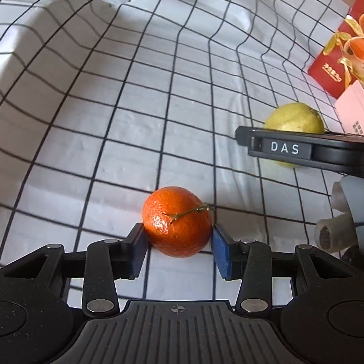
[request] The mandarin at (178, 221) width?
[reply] From the image, the width of the mandarin at (178, 221) is estimated at 42 mm.
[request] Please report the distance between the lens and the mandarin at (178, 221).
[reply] From the viewpoint of this photo, the mandarin at (178, 221) is 133 mm away.
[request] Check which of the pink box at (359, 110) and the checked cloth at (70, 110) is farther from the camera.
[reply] Depth comparison of the pink box at (359, 110) and the checked cloth at (70, 110): the farther is the pink box.
